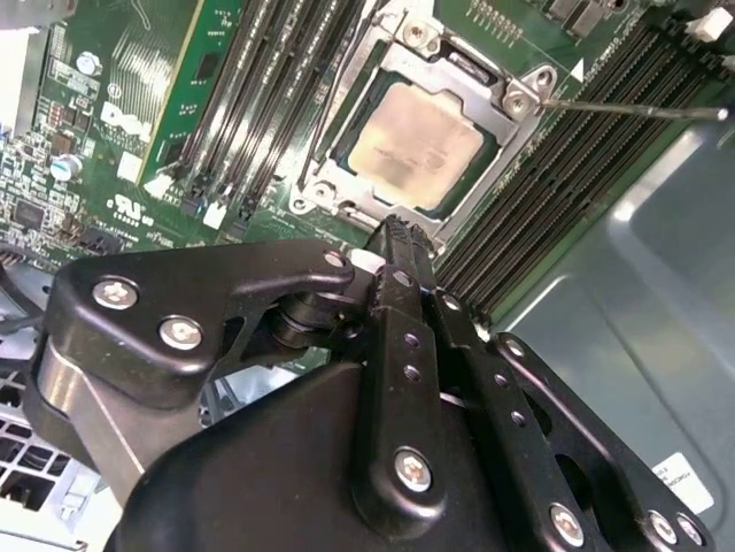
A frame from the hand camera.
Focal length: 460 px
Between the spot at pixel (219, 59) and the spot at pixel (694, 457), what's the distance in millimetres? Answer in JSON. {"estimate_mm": 196}
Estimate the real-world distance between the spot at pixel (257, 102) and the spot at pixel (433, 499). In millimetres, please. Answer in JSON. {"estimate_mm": 156}
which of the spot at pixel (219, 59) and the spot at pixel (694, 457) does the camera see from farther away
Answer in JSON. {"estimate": "spot at pixel (219, 59)"}
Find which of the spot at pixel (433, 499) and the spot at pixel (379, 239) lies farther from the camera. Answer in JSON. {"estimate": "spot at pixel (379, 239)"}
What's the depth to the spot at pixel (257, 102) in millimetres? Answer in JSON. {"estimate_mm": 173}
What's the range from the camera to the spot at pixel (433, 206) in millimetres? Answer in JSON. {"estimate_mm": 193}
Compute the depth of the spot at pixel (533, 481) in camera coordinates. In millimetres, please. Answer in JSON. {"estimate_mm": 70}
